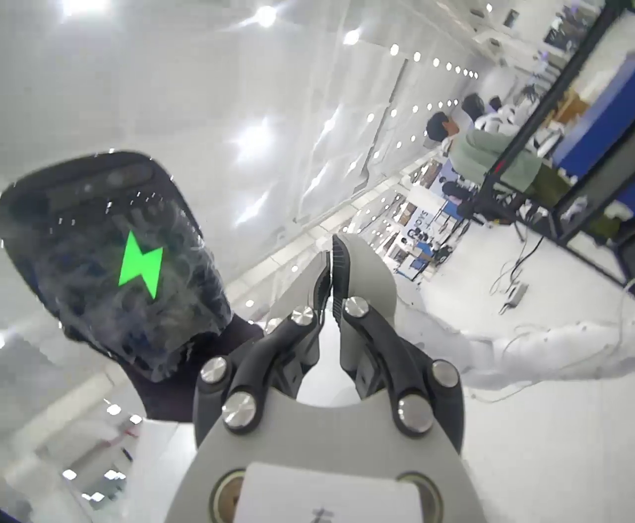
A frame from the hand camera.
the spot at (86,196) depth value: 8.4 inches
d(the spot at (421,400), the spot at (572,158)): 72.4 inches
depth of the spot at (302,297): 4.0 inches
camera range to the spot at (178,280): 10.1 inches
